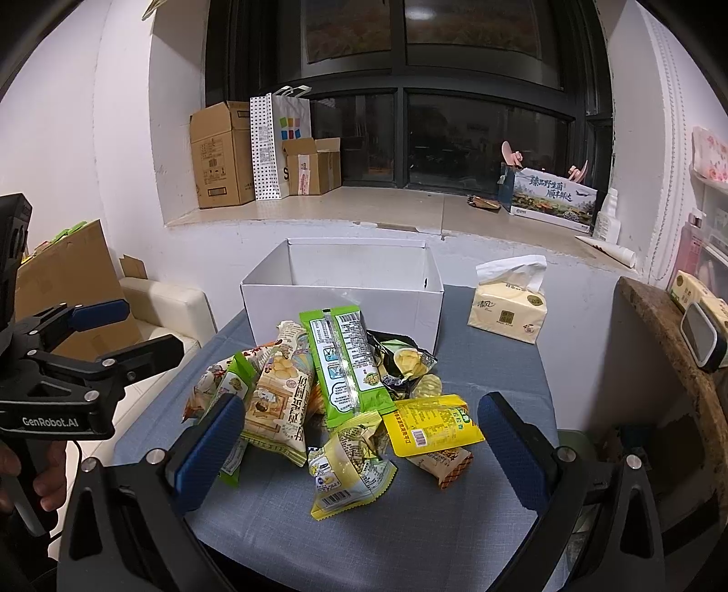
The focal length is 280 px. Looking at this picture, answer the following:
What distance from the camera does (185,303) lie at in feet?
2.701

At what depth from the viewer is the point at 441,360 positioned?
41.4 centimetres

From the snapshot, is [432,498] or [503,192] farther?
[503,192]

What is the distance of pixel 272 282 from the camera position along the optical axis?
1.602ft

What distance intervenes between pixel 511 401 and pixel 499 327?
0.499 ft

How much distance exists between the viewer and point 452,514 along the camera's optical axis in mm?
220

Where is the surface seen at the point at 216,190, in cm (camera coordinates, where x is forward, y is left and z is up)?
(85.5, 51.9, 45.6)

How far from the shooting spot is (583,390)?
633mm

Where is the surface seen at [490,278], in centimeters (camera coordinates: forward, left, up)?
(43.7, -22.5, 6.2)

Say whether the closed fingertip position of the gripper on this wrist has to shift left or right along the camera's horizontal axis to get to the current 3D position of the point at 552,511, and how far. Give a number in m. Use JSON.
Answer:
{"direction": "right", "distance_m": 0.045}

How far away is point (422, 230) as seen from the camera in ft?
1.862

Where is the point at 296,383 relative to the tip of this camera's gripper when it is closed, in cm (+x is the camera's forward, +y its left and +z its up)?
(16.6, 6.9, -3.9)

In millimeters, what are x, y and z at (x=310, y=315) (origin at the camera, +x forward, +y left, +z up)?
(355, 62, -1)

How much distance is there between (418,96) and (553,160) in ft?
1.921

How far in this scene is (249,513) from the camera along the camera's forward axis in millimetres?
221

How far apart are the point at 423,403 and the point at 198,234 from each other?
815 millimetres

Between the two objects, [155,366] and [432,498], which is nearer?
[155,366]

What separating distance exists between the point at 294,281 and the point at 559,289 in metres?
0.606

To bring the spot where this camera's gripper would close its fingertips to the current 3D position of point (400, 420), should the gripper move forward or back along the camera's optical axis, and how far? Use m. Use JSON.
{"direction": "forward", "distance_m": 0.158}

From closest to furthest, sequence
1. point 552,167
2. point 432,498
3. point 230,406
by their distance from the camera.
point 230,406 < point 432,498 < point 552,167

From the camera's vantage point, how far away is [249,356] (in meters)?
0.355

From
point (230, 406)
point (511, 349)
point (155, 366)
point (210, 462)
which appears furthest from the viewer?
point (511, 349)

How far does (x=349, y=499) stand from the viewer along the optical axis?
21.6 centimetres

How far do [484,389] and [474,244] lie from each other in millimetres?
322

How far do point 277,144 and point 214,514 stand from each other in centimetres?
100.1

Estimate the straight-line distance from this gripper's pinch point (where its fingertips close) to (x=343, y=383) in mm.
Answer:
182

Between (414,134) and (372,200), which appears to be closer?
(372,200)
